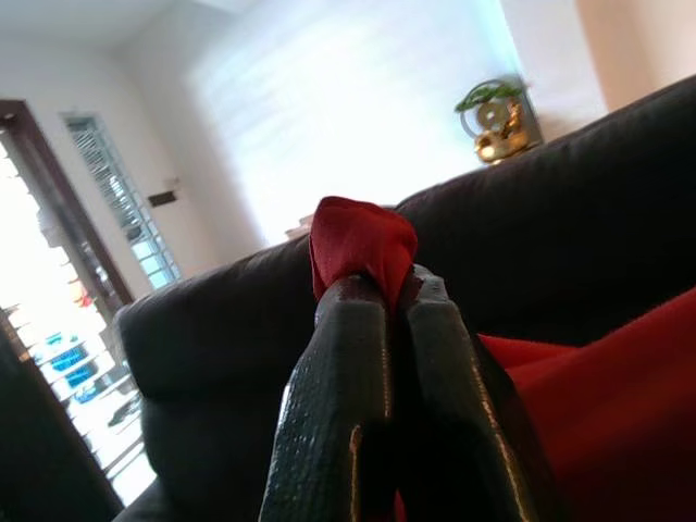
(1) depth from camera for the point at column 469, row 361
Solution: Its depth is about 6.1 cm.
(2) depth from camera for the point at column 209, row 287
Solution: Its depth is about 82.3 cm.
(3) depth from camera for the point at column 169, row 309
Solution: Its depth is about 84.4 cm.
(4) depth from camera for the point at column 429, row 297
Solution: Its depth is about 7.3 cm.
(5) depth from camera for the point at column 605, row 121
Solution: Its depth is about 55.9 cm.
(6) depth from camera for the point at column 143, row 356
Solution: Its depth is about 86.6 cm.
